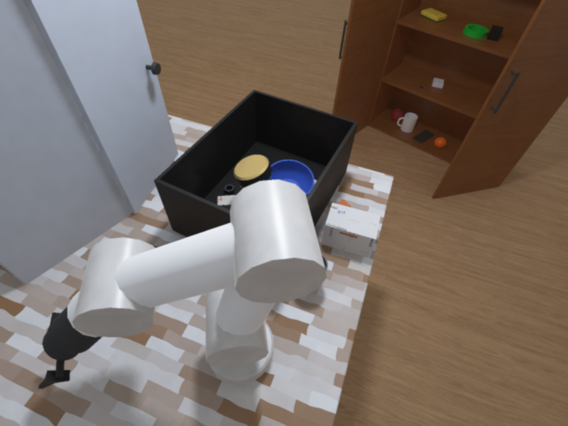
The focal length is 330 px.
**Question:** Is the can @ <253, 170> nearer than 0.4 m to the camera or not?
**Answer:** No.

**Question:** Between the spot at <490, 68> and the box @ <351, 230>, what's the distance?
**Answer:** 1.62 m.

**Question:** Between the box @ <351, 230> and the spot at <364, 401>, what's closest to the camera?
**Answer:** The box @ <351, 230>.

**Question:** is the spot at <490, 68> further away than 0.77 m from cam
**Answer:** Yes.

